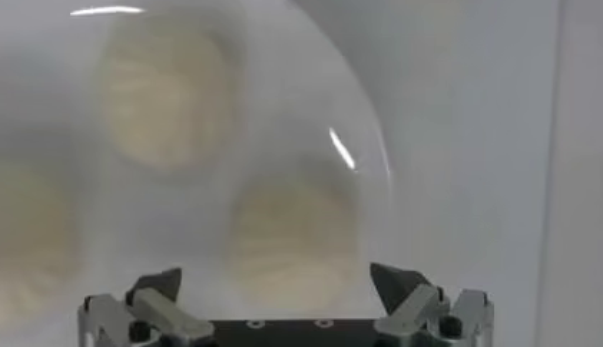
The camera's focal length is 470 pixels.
depth gap the surface at column 367, row 306 vs the surface at column 122, row 195	2.7 inches.
depth reading for the surface at column 307, row 152	11.9 inches.
closer: the surface at column 536, row 159 or the surface at column 58, row 102	The surface at column 58, row 102.
the surface at column 502, row 197 depth (from camera)	15.4 inches.
